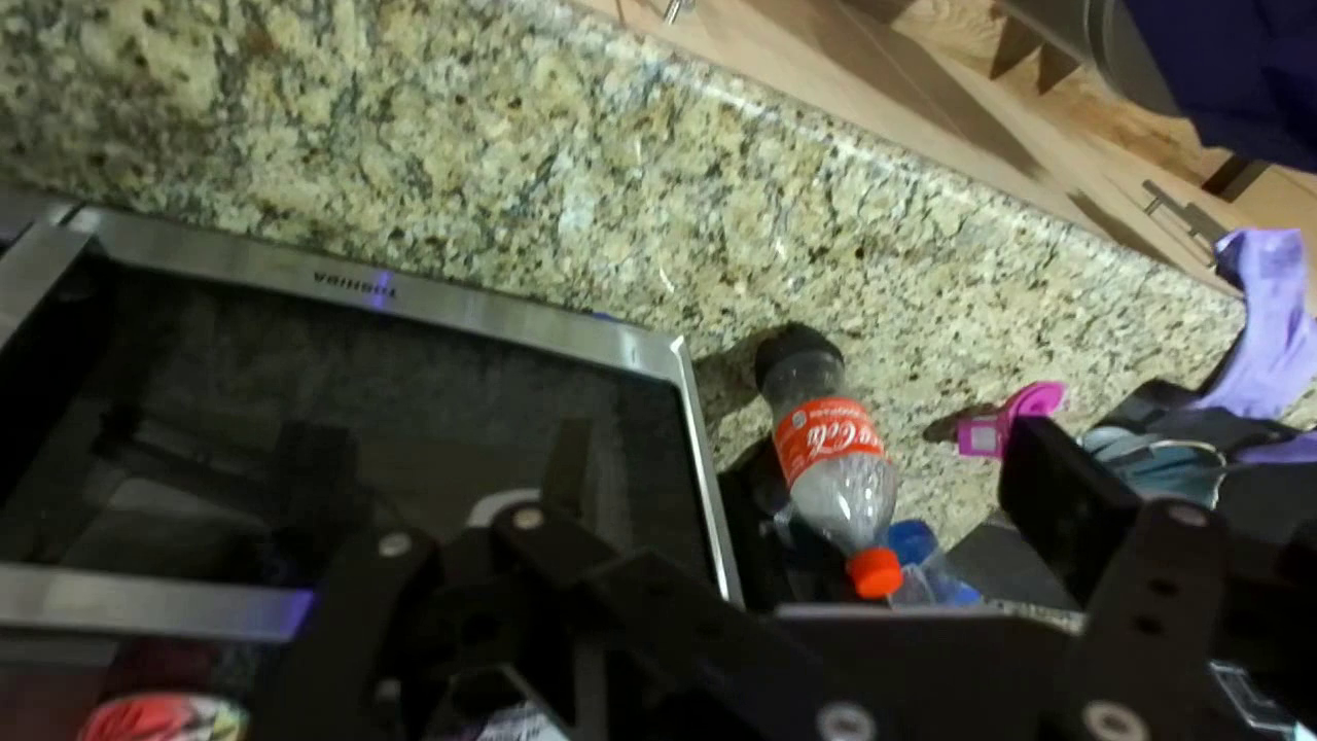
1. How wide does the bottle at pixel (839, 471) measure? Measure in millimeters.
I'd estimate 70mm.
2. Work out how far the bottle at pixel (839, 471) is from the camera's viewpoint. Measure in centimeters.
It's roughly 49.4cm from the lens.
